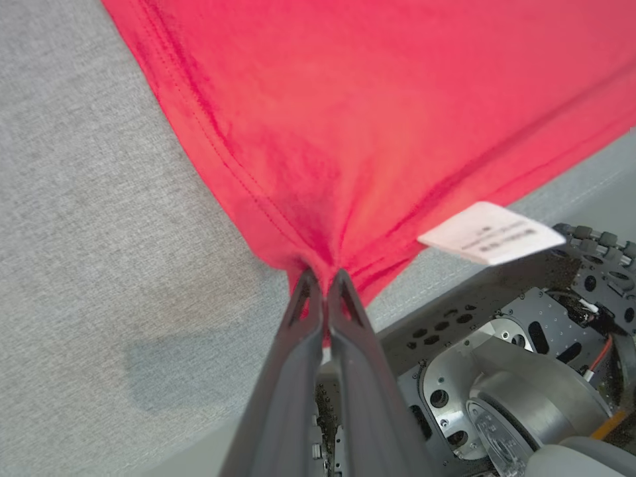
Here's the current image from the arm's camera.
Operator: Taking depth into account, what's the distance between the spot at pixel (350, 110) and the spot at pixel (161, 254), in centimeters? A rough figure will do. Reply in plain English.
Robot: Between the spot at pixel (350, 110) and the spot at pixel (161, 254), the distance is 12 centimeters.
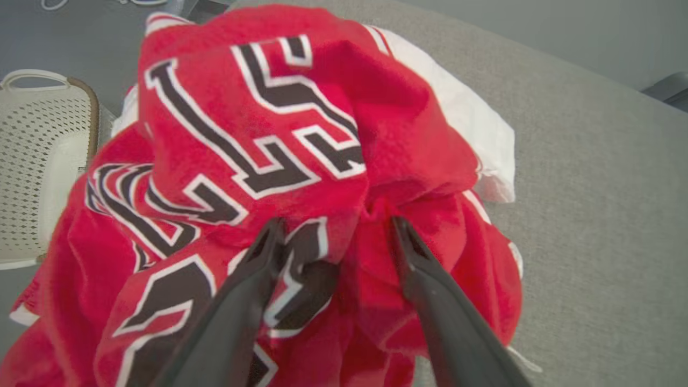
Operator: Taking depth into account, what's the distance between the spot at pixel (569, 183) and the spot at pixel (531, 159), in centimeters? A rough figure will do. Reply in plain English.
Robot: Between the spot at pixel (569, 183) and the spot at pixel (531, 159), the distance is 3 centimeters.
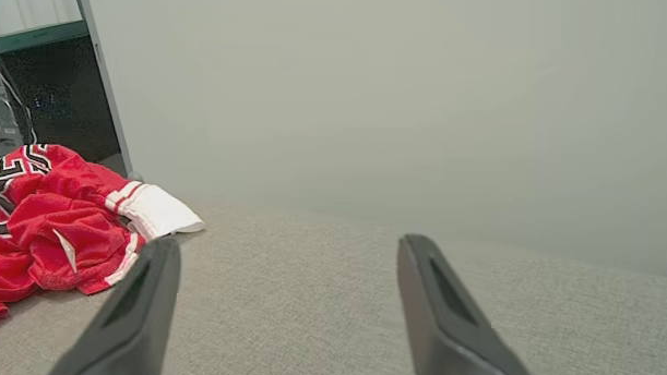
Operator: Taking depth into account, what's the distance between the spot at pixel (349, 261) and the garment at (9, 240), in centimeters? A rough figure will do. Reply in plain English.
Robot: Between the spot at pixel (349, 261) and the garment at (9, 240), the distance is 29 centimeters.
